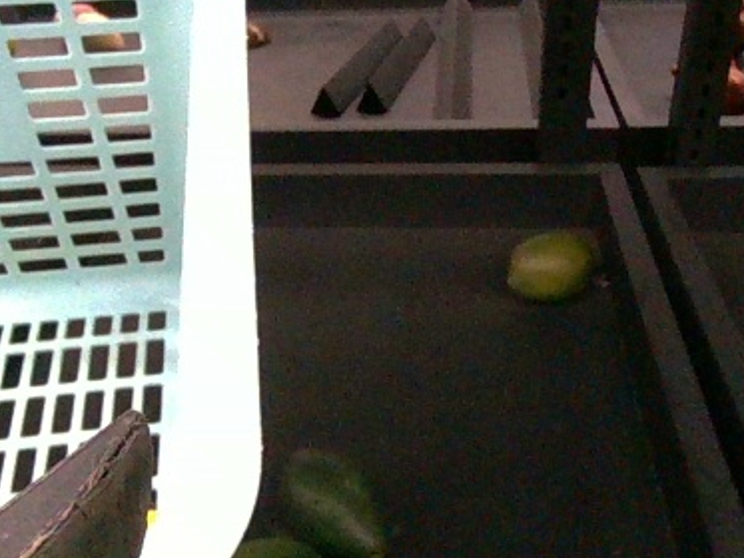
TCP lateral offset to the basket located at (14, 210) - left: 7.9 inches
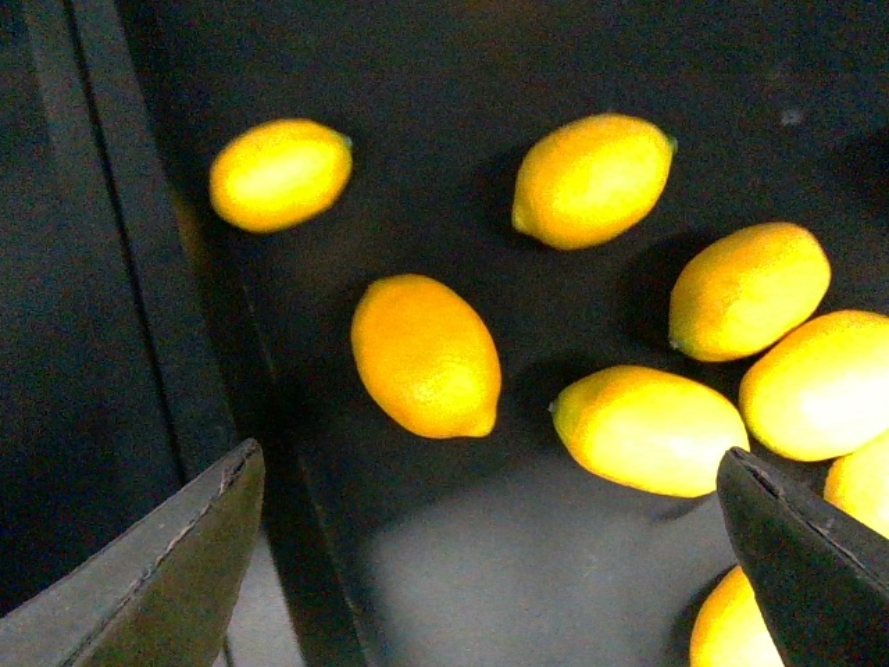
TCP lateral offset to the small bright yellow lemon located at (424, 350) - left: 0.7 inches
